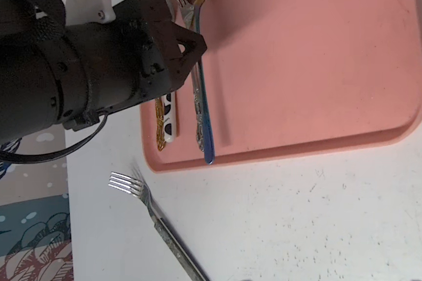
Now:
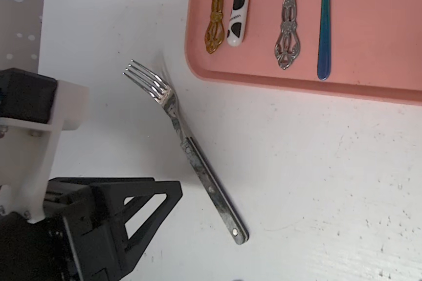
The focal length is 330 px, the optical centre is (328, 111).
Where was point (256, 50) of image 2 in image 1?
[186, 140]
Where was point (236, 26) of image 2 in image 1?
[168, 126]
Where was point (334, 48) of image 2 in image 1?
[229, 126]
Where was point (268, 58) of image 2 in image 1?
[193, 145]
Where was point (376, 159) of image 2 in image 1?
[270, 207]
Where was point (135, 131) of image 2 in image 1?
[129, 224]
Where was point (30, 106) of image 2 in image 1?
moved
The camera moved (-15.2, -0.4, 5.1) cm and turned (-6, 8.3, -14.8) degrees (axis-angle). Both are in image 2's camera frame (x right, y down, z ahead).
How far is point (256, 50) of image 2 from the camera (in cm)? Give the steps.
Match in image 1: (186, 140)
Lens distortion: small
Without the rotation = (186, 140) rotated by (6, -8.3, 14.8) degrees = (127, 60)
Disparity in x = 127 − 256 = -129 px
Pixels from centre = 127 − 328 = -201 px
Depth = (focal length × move right − pixels from centre × move ahead) ÷ disparity = (330 × (-15.2) − (-201) × 5.1) ÷ (-129) = (-5016 − (-1025.1)) ÷ (-129) = -3990.9 ÷ (-129) = 30.9 cm
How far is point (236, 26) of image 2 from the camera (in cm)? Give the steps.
Match in image 1: (168, 126)
Lens distortion: small, but non-square pixels can throw off triangulation
Depth by eye ≈ 30.3 cm
